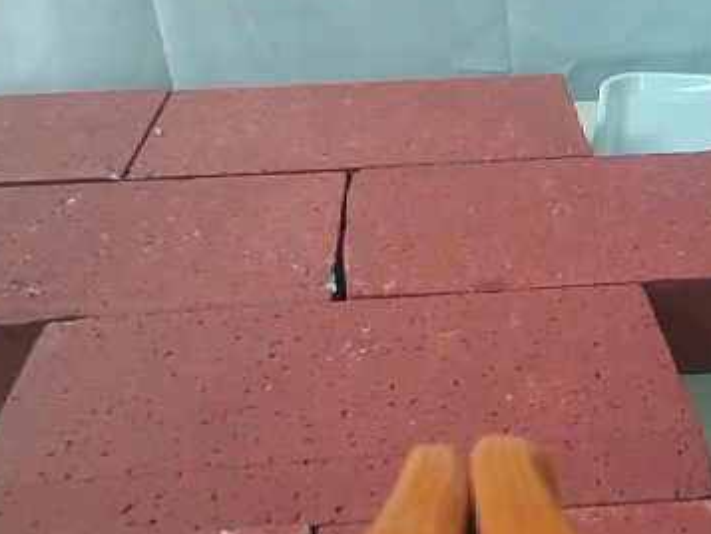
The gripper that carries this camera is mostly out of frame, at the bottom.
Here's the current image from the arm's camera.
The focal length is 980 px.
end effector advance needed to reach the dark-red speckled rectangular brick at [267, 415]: 20 cm
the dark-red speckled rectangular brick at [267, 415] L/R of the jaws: Left
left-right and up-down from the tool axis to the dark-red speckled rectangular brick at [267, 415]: 7 cm to the left, 10 cm down
